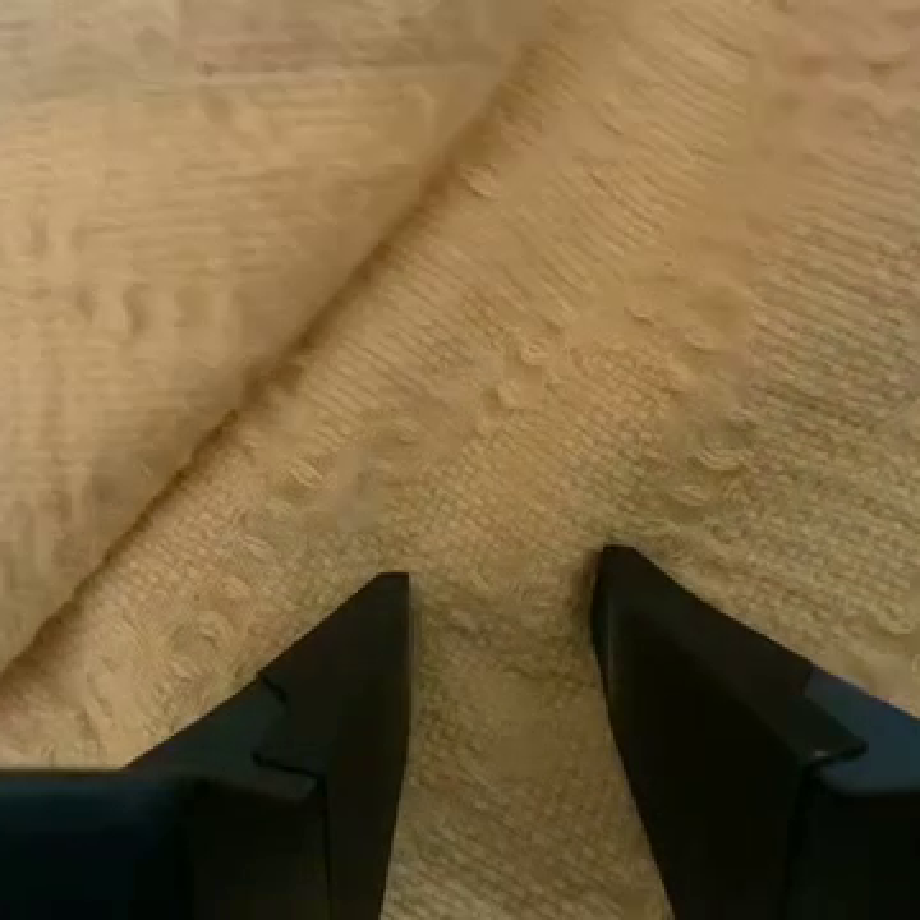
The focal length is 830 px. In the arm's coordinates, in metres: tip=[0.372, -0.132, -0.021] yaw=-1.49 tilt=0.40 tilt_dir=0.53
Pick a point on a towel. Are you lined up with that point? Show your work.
Towel: pixel (502, 601)
Going straight down, the gripper lands at: (502, 612)
Offset right in the picture ~ 0.001 m
Offset up in the picture ~ 0.002 m
Picture right, in the arm's axes = (cos(yaw), sin(yaw)) = (cos(-1.49), sin(-1.49)) = (0.081, -0.997)
Picture up, in the arm's axes = (-sin(yaw), cos(yaw)) = (0.997, 0.081)
Move = offset right * picture right + offset up * picture up = 0.001 * (0.081, -0.997) + 0.002 * (0.997, 0.081) = (0.002, -0.001) m
Goal = tip + move = (0.372, -0.132) + (0.002, -0.001) = (0.374, -0.133) m
Distance to move = sqrt(0.002**2 + (-0.001)**2) = 0.002 m
Lined up (within 0.02 m)? 0.002 < 0.02, so yes
